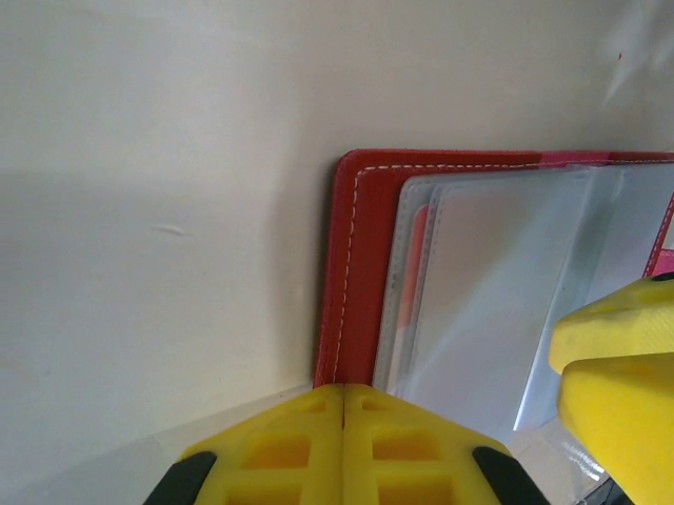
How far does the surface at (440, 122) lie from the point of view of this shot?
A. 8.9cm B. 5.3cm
A
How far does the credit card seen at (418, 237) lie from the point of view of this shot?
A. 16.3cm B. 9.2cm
B
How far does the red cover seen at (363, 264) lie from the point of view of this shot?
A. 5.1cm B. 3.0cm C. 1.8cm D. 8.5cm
D
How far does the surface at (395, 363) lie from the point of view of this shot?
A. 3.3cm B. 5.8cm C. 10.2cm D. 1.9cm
C
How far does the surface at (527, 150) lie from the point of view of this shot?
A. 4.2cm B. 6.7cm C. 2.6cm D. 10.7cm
D
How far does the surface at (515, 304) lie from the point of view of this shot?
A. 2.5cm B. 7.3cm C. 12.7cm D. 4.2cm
C
